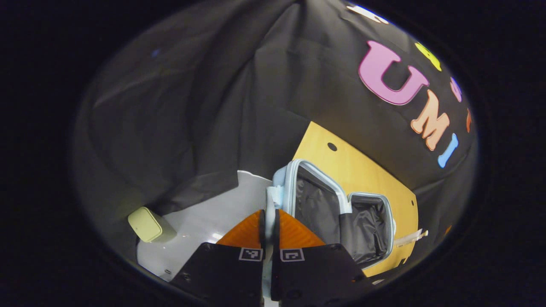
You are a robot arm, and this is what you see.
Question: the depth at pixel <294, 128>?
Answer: 74.0 centimeters

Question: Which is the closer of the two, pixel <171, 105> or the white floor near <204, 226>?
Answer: pixel <171, 105>

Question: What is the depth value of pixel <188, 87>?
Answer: 32.9 centimeters

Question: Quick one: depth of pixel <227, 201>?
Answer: 100.7 centimeters

